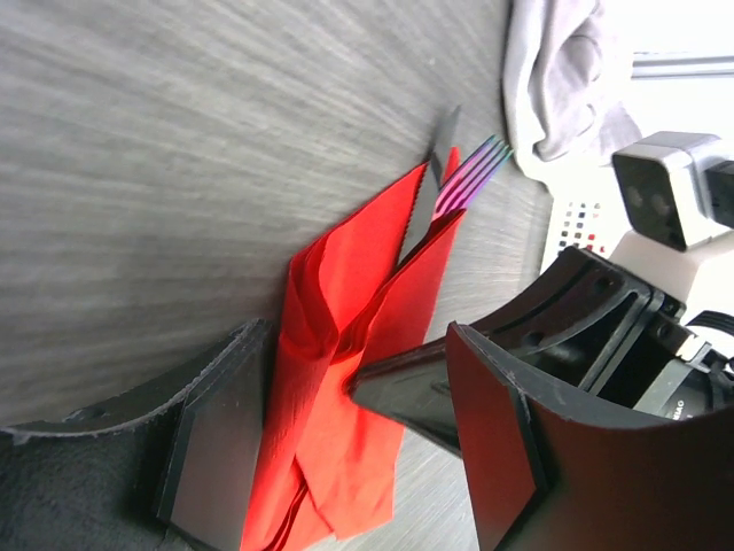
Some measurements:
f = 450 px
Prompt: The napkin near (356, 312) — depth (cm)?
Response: Around 19.7 centimeters.

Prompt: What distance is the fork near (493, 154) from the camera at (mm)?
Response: Around 239 millimeters.

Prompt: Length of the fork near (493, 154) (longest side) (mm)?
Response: Around 54 millimeters.

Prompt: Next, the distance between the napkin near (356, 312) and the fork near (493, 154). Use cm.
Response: Around 11.6 centimeters.

